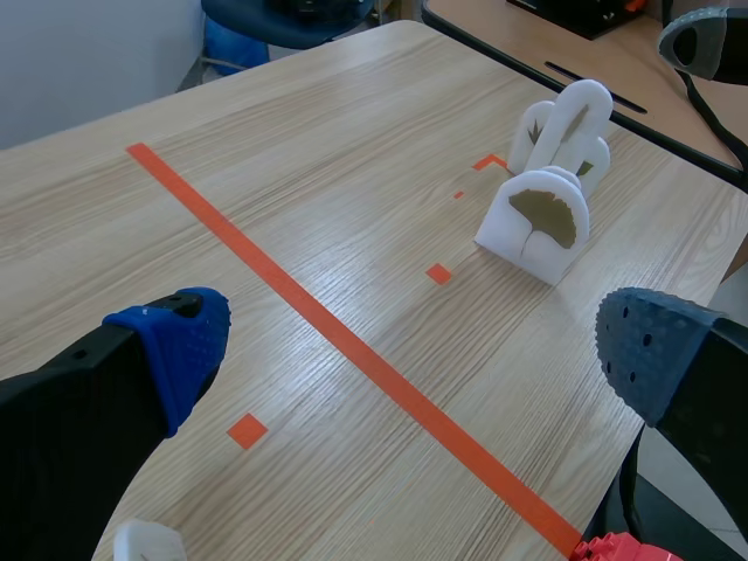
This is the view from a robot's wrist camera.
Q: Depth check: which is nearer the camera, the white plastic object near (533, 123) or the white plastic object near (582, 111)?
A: white plastic object near (582, 111)
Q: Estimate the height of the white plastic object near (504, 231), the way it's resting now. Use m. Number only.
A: 0.098
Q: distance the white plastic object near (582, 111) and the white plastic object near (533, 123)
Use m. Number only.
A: 0.086
